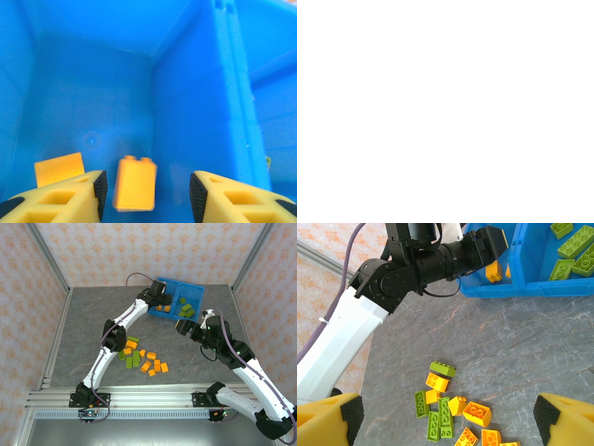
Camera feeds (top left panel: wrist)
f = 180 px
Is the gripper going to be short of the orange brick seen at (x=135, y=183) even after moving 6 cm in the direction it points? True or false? false
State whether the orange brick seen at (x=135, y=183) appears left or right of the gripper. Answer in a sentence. Relative to the end effector, the orange brick seen at (x=135, y=183) falls on the left.
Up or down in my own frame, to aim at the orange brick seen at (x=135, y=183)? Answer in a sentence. Pointing the TCP at the orange brick seen at (x=135, y=183) means moving it in the image down.
